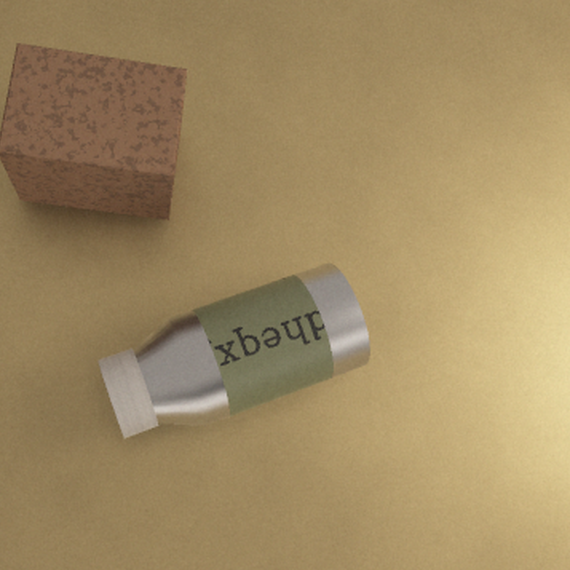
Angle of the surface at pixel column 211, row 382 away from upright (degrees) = 67
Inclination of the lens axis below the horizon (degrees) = 74
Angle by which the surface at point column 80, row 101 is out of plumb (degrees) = 90
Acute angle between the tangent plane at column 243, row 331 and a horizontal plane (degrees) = 14
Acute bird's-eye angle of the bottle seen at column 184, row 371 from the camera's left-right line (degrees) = 21
